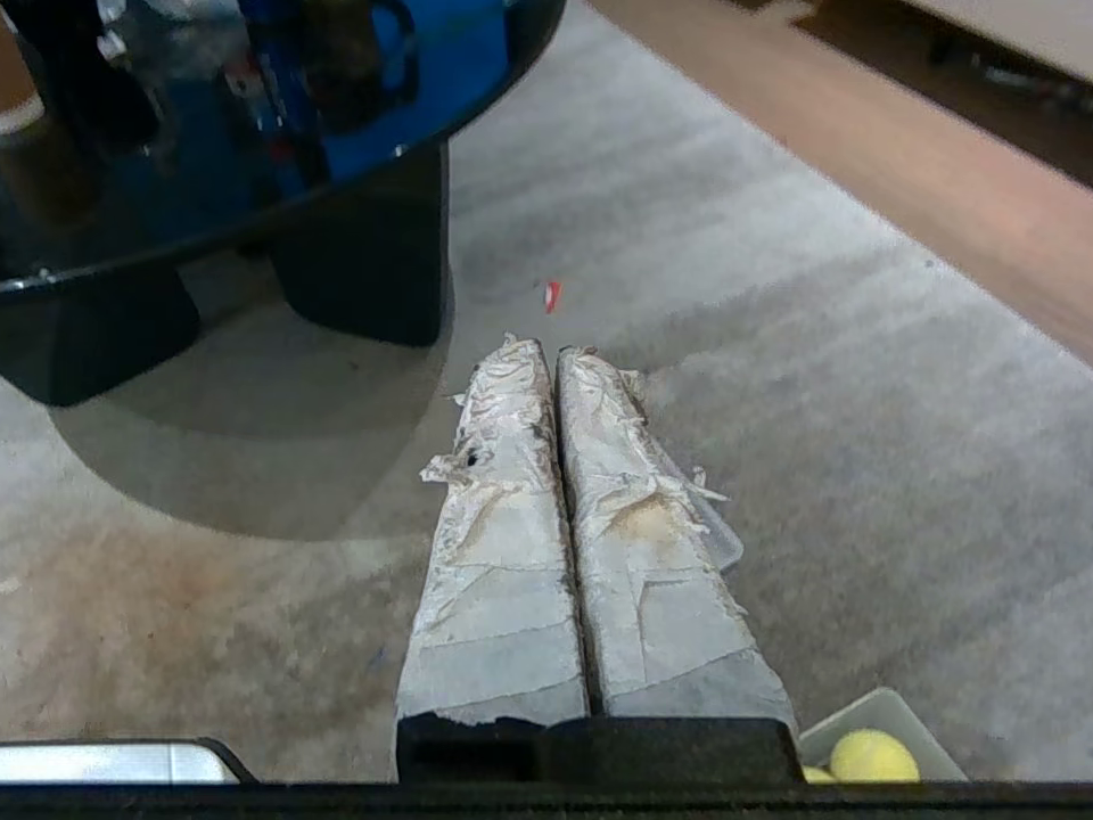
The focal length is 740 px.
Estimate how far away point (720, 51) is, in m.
1.506
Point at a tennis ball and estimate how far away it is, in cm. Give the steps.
Pixel: (868, 755)
Opposite edges: (831, 756), (912, 756)
Apparent size = 912 − 831 = 81 px
Actual size ≈ 6.2 cm
Distance from the camera = focal length × actual size / apparent size = 740 × 6.2 / 81 = 56.6 cm
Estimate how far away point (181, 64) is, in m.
0.689
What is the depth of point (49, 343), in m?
0.941
